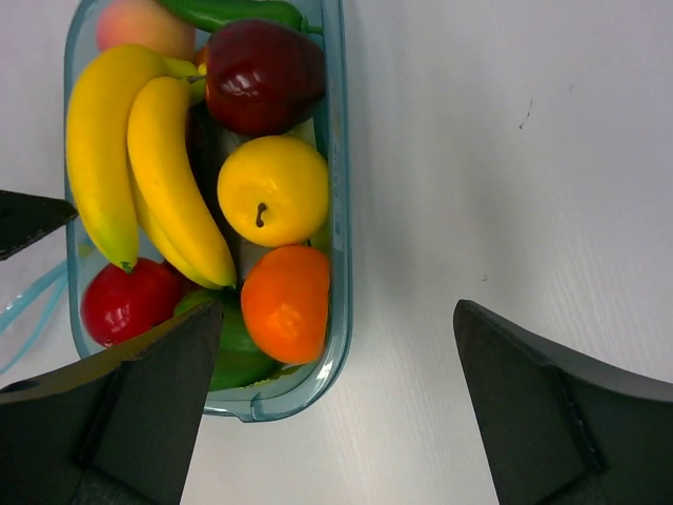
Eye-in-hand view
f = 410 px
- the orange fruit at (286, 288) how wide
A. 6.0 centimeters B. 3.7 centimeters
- A. 6.0 centimeters
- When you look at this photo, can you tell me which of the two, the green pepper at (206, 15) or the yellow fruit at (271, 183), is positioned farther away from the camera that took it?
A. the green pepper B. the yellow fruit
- A. the green pepper
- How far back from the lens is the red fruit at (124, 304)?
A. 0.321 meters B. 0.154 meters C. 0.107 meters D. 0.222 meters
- A. 0.321 meters
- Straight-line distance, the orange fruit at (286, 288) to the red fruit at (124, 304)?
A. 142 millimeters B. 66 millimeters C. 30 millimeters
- A. 142 millimeters
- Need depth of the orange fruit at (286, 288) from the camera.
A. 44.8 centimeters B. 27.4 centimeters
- B. 27.4 centimeters
